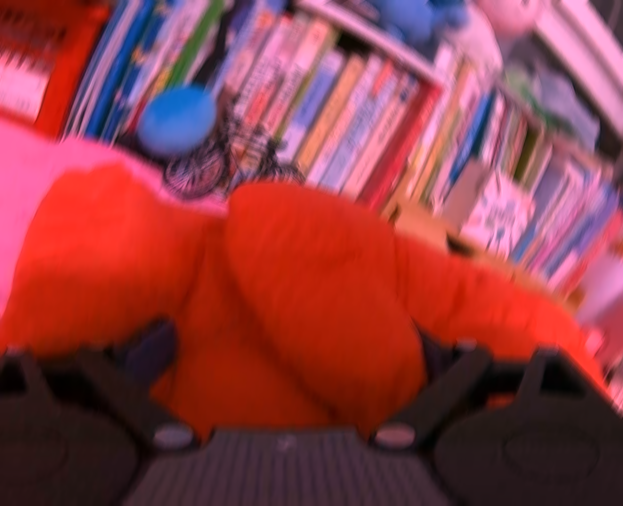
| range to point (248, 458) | 5.5 cm. |
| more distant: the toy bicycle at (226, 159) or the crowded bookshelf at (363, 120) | The crowded bookshelf. |
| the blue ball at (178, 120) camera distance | 30.5 cm. |
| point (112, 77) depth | 29.7 cm. |
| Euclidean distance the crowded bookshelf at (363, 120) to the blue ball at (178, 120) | 21.3 cm. |
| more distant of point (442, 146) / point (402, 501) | Point (442, 146). |
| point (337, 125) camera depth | 41.8 cm. |
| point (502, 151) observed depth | 50.1 cm. |
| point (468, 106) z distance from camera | 45.8 cm. |
